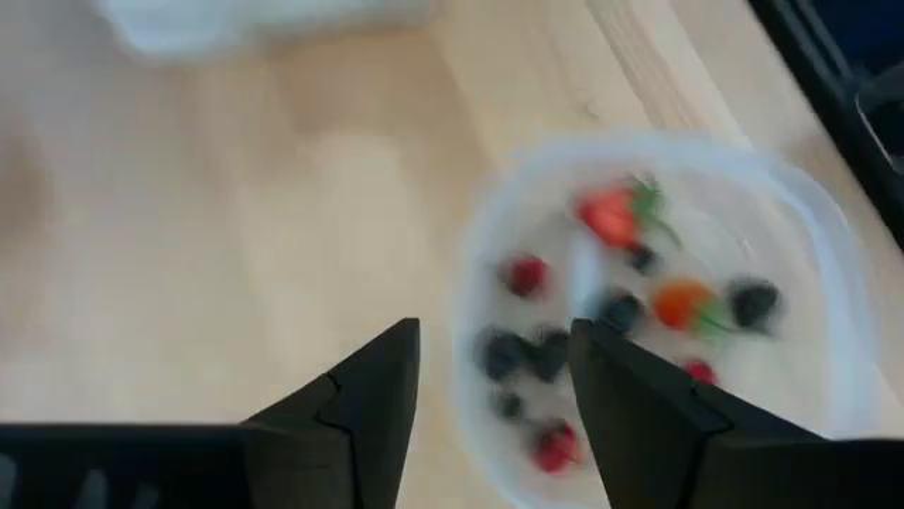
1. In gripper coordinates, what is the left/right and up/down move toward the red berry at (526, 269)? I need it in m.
right by 0.025; down by 0.028
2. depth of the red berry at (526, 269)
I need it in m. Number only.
0.232
